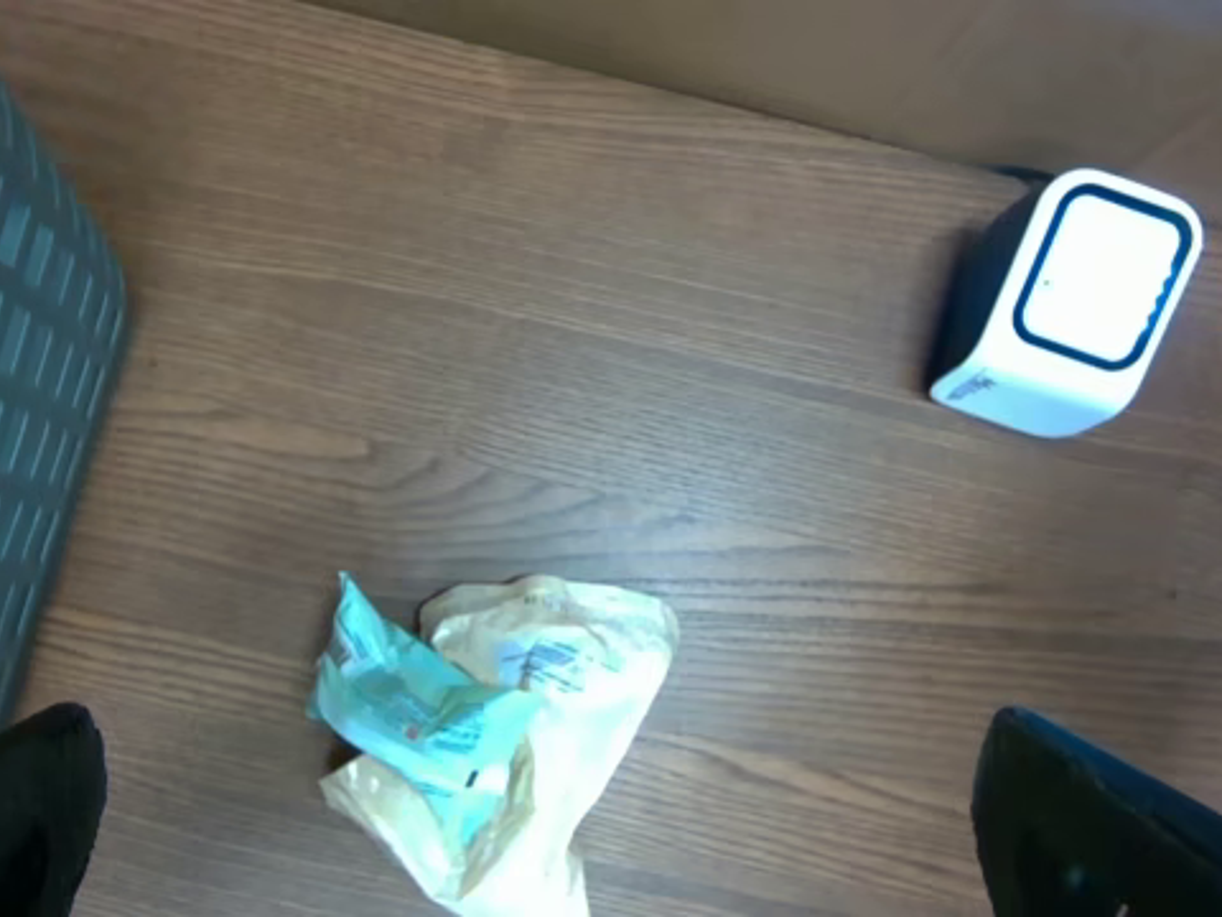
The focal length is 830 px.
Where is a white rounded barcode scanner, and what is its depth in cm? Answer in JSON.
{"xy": [1075, 271], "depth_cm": 42.4}
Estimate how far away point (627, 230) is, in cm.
49.1
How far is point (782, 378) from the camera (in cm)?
48.4
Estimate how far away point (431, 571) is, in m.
0.45
